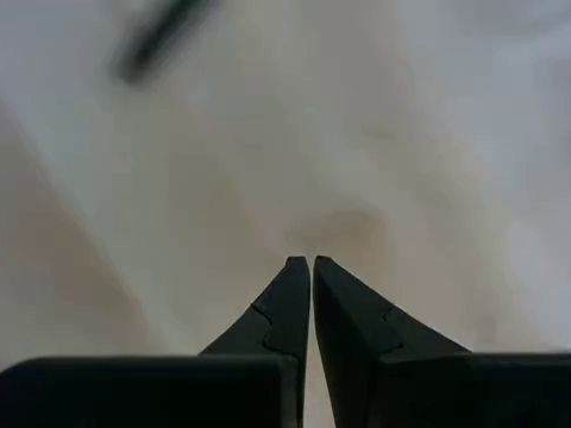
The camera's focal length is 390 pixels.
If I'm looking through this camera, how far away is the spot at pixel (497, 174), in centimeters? That's 15 centimeters.
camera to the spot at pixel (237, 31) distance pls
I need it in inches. That's 5 inches.
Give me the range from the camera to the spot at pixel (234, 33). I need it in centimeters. That's 13 centimeters.
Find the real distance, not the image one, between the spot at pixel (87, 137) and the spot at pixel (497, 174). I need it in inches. That's roughly 6 inches.
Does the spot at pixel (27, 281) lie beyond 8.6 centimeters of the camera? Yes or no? yes
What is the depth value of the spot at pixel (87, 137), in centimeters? I'd estimate 12 centimeters.
